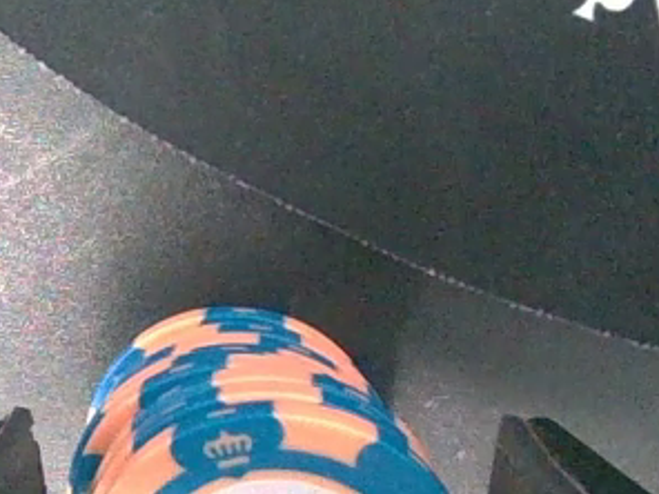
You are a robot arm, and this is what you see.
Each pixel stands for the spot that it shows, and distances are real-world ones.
* **measured distance pixel (210, 285) to pixel (522, 263):** 4 centimetres.
* **sensor-to-pixel (263, 290) distance:** 11 centimetres.
* **pixel (219, 343) depth (from camera):** 10 centimetres.
* **dist pixel (326, 359) to pixel (190, 101):** 3 centimetres.
